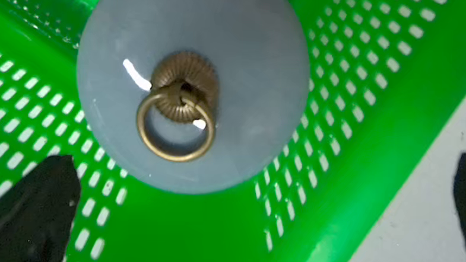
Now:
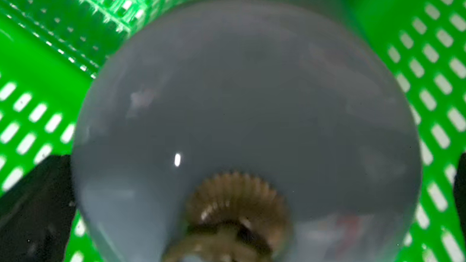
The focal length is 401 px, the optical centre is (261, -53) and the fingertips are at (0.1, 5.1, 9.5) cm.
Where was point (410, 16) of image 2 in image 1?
out of view
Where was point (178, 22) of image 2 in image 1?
out of view
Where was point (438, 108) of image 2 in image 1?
[335, 61]
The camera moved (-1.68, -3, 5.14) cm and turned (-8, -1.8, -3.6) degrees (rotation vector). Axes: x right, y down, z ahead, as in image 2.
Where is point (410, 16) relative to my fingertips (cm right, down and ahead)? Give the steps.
In image 1: out of view, so can't triangulate
Depth by eye ≈ 16.1 cm
Right of the camera ≈ 6.0 cm
Down from the camera ≈ 2.6 cm
From the fingertips = (right, down, depth) − fingertips = (6.0, 2.6, 16.1) − (0.1, 5.1, 9.5) = (5.9, -2.5, 6.6) cm
Between the fingers? no
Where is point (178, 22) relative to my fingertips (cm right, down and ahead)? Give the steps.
In image 1: out of view, so can't triangulate
Depth by eye ≈ 7.7 cm
Right of the camera = (x − centre x) × depth / focal length = (178 − 261) × 7.7 / 401 = -1.6 cm
Down from the camera = (y − centre y) × depth / focal length = (22 − (-53)) × 7.7 / 401 = 1.4 cm
From the fingertips = (right, down, depth) − fingertips = (-1.6, 1.4, 7.7) − (0.1, 5.1, 9.5) = (-1.7, -3.7, -1.8) cm
Between the fingers? no
